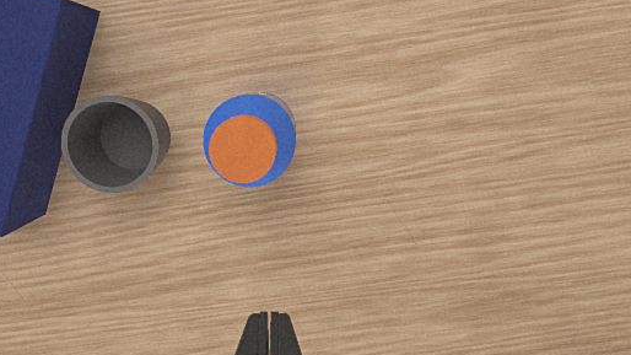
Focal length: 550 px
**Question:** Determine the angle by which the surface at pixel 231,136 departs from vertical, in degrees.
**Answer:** 90

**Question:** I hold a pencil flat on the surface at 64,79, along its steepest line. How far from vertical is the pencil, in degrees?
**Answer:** 0

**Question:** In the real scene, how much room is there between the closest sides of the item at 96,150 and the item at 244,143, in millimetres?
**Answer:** 32

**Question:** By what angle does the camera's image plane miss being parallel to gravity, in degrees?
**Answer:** 80

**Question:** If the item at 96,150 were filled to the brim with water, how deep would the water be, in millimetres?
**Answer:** 45

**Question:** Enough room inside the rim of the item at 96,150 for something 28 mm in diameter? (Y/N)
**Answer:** Y

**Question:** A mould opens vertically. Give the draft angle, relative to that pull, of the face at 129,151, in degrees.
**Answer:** 90

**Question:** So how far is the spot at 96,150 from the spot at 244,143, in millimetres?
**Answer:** 152

